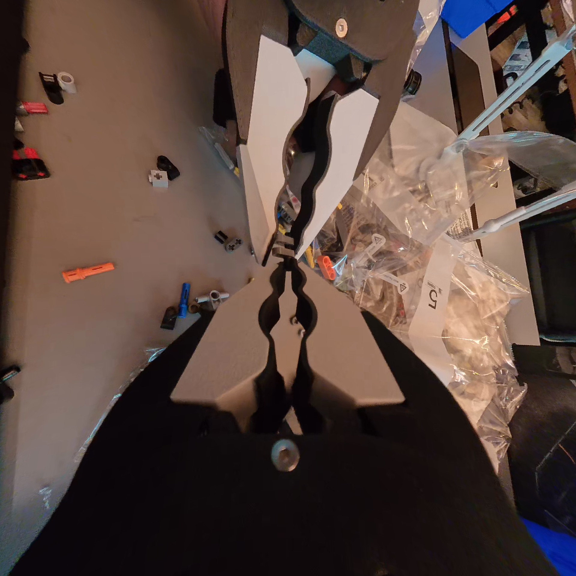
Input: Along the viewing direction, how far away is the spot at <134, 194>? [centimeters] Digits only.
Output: 16.5
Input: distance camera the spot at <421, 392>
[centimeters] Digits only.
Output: 6.6
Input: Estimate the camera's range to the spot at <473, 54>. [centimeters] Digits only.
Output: 46.5
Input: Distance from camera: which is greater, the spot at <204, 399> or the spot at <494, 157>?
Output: spot at <494, 157>
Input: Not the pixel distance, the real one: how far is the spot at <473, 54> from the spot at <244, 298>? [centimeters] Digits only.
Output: 69.3
